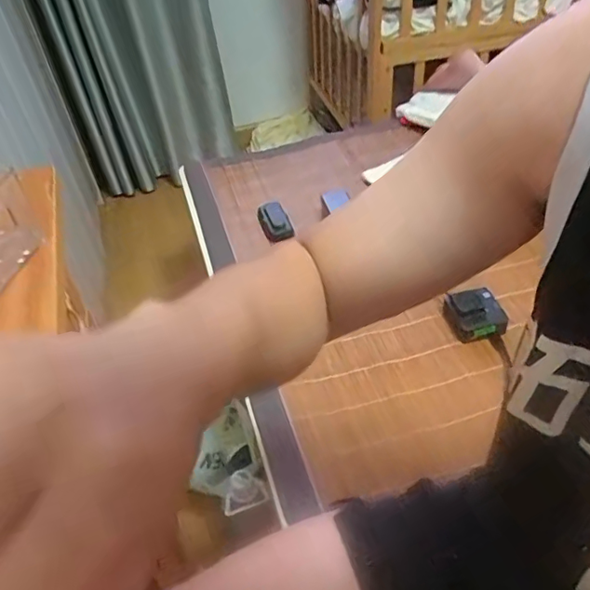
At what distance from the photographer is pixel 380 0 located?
1.201 m

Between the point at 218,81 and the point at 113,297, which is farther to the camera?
the point at 218,81

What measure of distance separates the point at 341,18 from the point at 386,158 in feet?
1.445

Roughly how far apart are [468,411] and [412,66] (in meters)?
0.926

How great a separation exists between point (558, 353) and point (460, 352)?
50.7 centimetres

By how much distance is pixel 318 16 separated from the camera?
1.497 meters

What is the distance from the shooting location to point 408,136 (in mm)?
1198

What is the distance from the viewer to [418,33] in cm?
126.5

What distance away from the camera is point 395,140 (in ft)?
3.891

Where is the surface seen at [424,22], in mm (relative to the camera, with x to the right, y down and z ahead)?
(303, -636, 1258)

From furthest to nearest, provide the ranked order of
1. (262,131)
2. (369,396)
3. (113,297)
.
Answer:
(262,131), (113,297), (369,396)

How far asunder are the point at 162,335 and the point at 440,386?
60.9 centimetres

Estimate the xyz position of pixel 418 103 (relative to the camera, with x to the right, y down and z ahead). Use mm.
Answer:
(283, -439, 1238)

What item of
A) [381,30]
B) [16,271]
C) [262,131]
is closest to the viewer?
[16,271]

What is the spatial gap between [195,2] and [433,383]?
1.322 meters

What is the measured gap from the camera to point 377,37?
4.118 ft

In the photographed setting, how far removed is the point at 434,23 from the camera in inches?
50.00

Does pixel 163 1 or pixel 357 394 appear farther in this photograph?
pixel 163 1

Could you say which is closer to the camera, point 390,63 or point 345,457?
point 345,457

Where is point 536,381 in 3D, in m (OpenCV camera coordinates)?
(0.143, 0.051, 0.322)

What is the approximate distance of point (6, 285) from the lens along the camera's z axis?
45.2 centimetres

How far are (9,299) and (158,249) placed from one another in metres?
1.252

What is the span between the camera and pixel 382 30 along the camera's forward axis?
1.244 meters
